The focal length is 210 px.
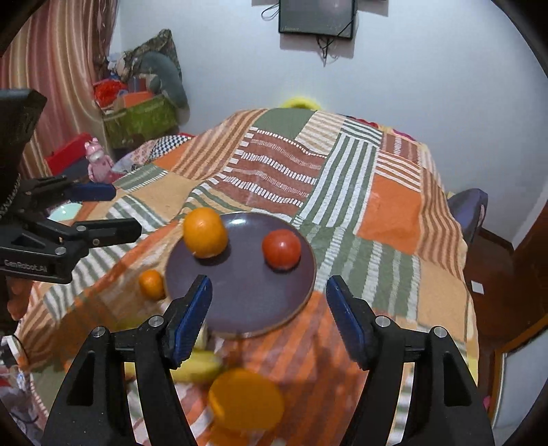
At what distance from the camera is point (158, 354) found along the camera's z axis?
55 millimetres

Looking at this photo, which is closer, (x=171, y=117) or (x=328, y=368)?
(x=328, y=368)

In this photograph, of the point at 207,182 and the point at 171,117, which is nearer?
the point at 207,182

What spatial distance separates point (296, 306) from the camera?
0.713ft

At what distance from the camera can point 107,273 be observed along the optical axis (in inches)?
9.65

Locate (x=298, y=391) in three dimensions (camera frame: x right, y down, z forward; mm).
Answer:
(29, 156, 156)

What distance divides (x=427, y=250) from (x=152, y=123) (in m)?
1.601

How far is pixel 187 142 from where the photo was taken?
1.542 feet

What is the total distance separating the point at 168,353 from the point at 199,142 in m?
0.499

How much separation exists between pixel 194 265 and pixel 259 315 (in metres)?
0.115

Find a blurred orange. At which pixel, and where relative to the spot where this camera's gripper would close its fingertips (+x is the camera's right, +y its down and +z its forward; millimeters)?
(245, 400), offset (-18, 92, -11)

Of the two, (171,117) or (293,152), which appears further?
(171,117)

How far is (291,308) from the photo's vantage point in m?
0.216

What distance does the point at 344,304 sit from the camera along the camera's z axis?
86 millimetres

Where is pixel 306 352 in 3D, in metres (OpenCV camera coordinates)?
(0.039, 0.127, 0.186)

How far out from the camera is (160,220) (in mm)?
343

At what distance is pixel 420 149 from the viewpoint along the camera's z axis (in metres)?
0.443
